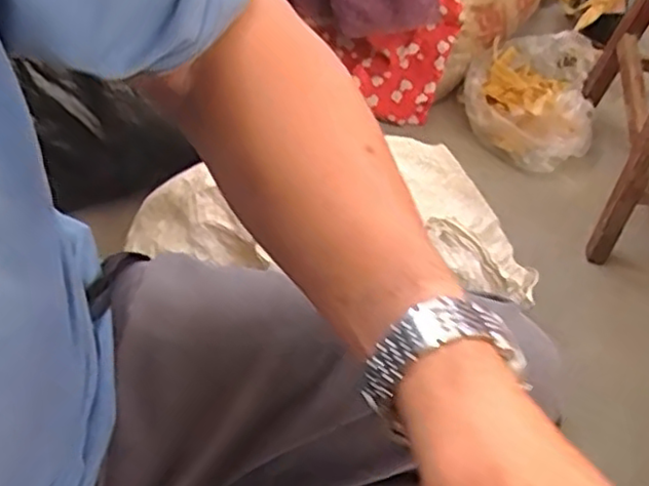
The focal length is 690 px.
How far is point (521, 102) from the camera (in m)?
1.169
